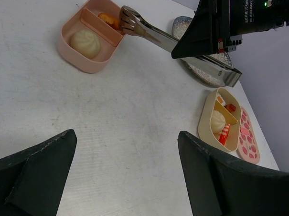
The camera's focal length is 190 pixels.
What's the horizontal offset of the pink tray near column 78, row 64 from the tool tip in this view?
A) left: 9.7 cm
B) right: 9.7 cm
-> A
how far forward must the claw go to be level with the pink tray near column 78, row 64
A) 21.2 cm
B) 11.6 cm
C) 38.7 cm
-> A
